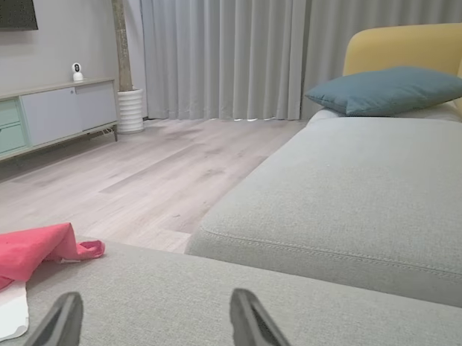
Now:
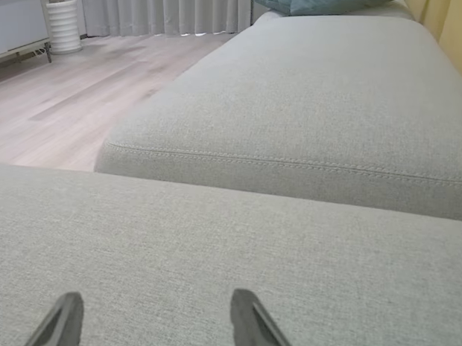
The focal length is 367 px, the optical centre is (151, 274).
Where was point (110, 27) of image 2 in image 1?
[169, 112]
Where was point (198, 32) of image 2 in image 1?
[250, 118]
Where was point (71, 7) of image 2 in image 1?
[138, 95]
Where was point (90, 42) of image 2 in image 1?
[151, 124]
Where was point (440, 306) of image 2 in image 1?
out of view
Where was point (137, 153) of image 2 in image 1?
[230, 240]
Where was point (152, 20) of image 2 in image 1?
[208, 107]
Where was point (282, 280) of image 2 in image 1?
out of view
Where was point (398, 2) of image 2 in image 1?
[448, 104]
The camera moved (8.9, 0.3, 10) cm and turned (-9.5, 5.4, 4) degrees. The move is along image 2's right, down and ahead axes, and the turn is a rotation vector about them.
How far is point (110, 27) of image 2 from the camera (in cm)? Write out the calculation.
Same point in image 1: (169, 112)
Lens distortion: small
Corrected for the turn = (169, 112) rotated by (9.5, -5.4, -4) degrees = (120, 33)
Disparity in x = 120 - 110 = 10 px
Pixels from centre = 120 - 151 = -31 px
Depth = (focal length * move right - pixels from centre * move ahead) / disparity = (367 * 8.9 - (-31) * 10) / 10 = (3266.3 - (-310)) / 10 = 3576.3 / 10 = 357.6 cm
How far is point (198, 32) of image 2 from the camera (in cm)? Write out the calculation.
Same point in image 1: (250, 118)
Lens distortion: small
Corrected for the turn = (250, 118) rotated by (9.5, -5.4, -4) degrees = (207, 38)
Disparity in x = 207 - 198 = 9 px, too small to triangulate
Estimated depth: about 323.4 cm
